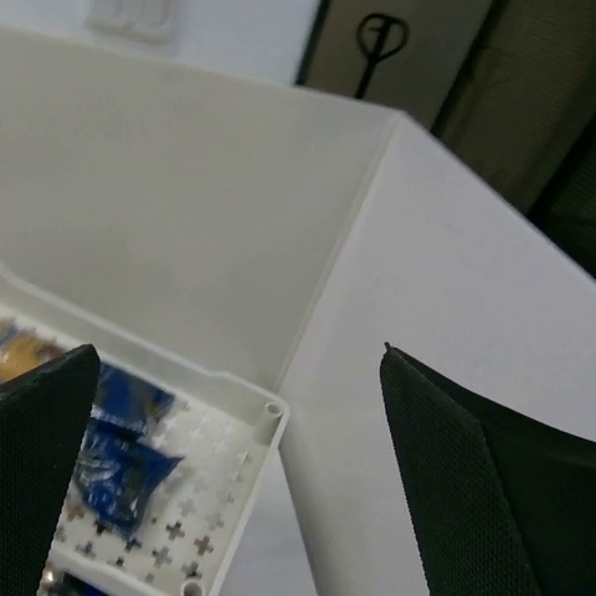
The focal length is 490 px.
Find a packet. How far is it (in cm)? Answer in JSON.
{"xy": [117, 474], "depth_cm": 36.7}
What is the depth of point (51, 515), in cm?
11.8
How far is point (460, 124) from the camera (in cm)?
317.7
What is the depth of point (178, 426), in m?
0.449
